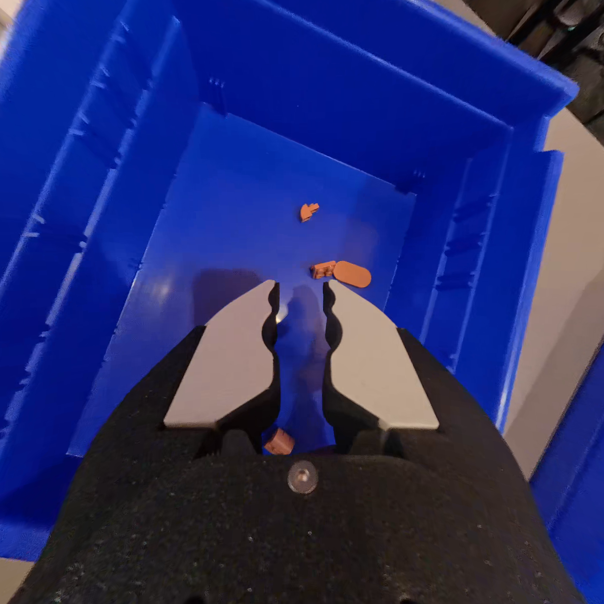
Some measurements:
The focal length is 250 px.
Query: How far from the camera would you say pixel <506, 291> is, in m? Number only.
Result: 0.120
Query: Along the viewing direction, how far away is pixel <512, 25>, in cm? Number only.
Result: 124.8
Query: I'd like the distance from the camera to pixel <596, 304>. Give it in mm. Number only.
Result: 245
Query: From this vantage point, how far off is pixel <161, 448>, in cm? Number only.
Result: 5.7
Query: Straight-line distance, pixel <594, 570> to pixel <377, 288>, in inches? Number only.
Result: 9.4
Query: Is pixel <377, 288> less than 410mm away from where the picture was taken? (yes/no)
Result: yes
